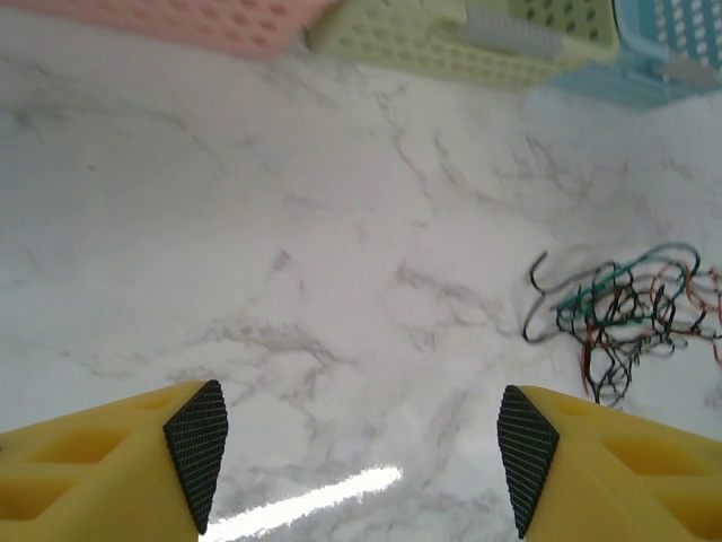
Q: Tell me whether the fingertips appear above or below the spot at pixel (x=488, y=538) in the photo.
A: The fingertips appear above the spot at pixel (x=488, y=538) in the photo.
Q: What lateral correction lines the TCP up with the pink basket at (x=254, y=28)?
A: My estimate is 5.9 cm left.
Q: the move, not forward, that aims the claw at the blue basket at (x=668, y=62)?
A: I'd say 22.8 cm right and 4.9 cm up.
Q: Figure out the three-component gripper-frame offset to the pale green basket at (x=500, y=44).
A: 7.8 cm right, 6.3 cm up and 22.2 cm forward in the hand's frame.
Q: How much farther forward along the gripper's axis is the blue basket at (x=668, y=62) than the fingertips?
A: Something like 30.1 cm.
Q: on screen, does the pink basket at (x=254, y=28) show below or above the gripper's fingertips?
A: In the camera image, the pink basket at (x=254, y=28) is above the gripper's fingertips.
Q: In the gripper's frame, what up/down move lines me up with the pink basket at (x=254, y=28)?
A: The TCP, moving up or down in the gripper's own frame to center on the pink basket at (x=254, y=28), needs to go 7.1 cm up.
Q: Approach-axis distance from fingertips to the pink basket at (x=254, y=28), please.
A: 18.9 cm more.
